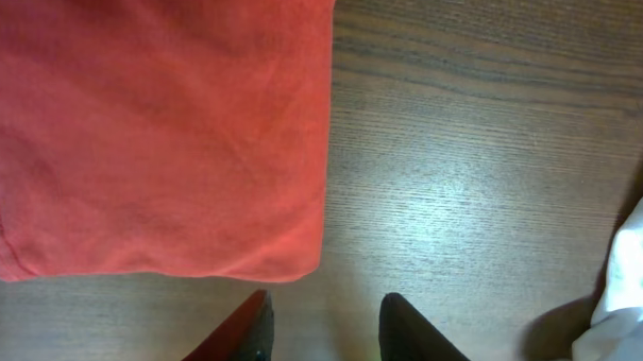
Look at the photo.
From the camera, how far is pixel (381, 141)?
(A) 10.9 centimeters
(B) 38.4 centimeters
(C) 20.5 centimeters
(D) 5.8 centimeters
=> C
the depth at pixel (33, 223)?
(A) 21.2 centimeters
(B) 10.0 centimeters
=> A
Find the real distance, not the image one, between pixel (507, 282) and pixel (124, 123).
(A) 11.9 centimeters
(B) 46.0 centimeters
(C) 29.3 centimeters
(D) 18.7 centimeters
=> C
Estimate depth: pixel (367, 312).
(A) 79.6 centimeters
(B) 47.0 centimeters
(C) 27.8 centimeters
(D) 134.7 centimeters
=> C
